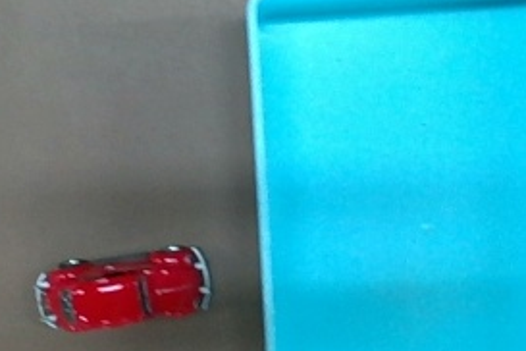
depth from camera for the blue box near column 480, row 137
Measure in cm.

That's 49.7 cm.

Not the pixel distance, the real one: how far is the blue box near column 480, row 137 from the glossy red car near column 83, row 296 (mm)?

They're about 283 mm apart.

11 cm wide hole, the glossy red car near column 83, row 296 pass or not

Yes.

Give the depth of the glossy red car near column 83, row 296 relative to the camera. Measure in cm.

I'd say 48.0 cm.

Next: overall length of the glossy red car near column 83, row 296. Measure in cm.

11.6 cm, roughly.

